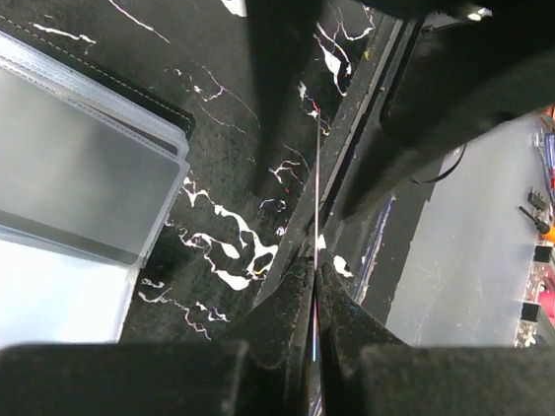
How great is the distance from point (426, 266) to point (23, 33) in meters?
0.382

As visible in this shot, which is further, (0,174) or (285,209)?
(285,209)

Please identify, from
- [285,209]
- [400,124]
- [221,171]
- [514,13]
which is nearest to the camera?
[514,13]

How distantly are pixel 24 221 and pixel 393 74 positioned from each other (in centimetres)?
31.7

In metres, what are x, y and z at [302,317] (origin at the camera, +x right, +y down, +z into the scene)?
(0.006, 0.024, 0.093)

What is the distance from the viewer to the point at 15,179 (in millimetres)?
173

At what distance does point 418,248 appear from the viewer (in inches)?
16.52

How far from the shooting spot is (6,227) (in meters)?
0.174

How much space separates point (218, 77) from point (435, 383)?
247 millimetres

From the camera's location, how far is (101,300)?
0.200 metres

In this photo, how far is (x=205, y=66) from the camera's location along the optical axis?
250 mm

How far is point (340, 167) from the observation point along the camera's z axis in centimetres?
33.8

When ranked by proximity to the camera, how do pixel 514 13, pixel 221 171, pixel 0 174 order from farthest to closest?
pixel 221 171
pixel 0 174
pixel 514 13

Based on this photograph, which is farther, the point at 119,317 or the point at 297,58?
the point at 119,317

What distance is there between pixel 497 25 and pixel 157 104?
0.168 meters

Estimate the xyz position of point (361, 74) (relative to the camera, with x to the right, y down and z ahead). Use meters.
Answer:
(0.070, -0.110, 0.349)

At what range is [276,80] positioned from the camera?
4.65 inches

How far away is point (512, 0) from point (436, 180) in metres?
0.369

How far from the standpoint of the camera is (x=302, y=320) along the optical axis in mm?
93

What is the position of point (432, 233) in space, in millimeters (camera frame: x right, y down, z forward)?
(165, 27, 439)

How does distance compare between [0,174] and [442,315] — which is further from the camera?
[442,315]

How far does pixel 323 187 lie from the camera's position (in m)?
0.326

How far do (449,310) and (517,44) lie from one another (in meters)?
0.443
